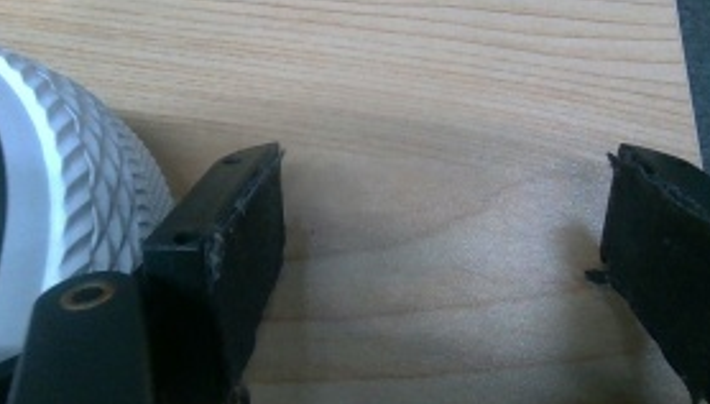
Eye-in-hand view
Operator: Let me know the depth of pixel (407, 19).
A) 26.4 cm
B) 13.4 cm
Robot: B
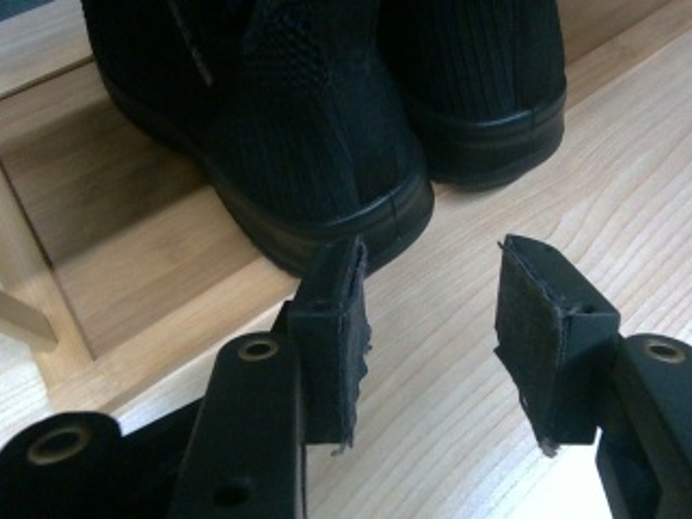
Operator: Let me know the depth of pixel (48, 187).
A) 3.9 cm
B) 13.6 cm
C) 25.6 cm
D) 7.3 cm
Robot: C
